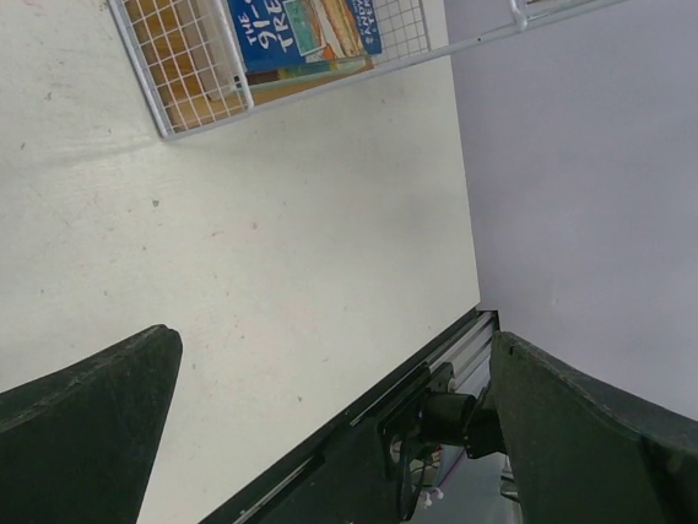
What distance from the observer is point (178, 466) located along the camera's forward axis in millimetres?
354

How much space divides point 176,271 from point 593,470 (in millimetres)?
321

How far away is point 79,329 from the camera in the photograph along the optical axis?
30.3 centimetres

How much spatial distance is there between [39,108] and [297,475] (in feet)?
1.124

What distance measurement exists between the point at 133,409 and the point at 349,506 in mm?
447

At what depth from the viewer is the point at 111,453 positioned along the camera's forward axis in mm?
107

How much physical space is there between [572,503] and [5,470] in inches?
3.59

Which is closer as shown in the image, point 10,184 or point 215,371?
point 10,184

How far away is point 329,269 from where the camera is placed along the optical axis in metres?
0.510

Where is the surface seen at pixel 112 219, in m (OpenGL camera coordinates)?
(-0.145, 0.026, -0.325)

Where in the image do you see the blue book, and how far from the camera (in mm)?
(306, 21), 400 mm

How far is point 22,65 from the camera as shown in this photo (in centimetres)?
28.7

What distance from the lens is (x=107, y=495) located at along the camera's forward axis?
0.347ft

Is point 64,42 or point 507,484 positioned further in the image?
point 507,484

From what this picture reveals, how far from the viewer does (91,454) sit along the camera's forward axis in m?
0.099

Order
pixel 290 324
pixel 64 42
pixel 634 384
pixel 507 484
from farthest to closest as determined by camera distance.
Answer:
pixel 507 484, pixel 634 384, pixel 290 324, pixel 64 42

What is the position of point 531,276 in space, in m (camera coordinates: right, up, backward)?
(0.290, -0.024, -0.838)

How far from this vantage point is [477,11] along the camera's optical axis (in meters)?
0.793
